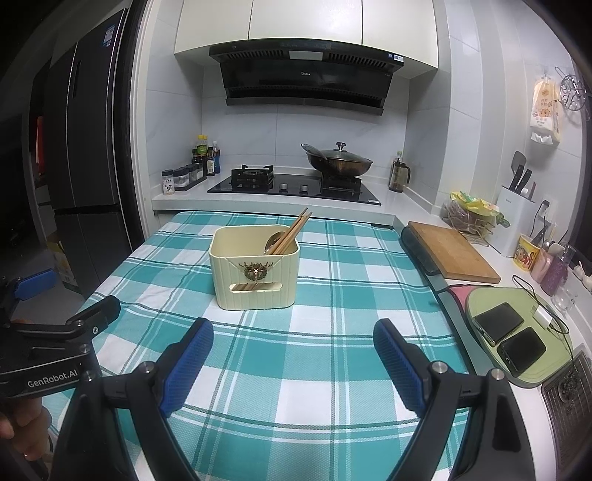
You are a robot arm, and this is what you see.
### Can you tell how far the spot at x=209, y=394 is from the camera?
1. 84.0 cm
2. 47.9 cm
3. 27.3 cm
4. 147.4 cm
3

### checking depth order, the spot at x=439, y=353 or the spot at x=377, y=250 nearer the camera?
1. the spot at x=377, y=250
2. the spot at x=439, y=353
2

### Looking from the camera, how much further away is the spot at x=282, y=282 than the spot at x=374, y=375?
1. 16.7 cm
2. 28.3 cm
3. 9.8 cm
3

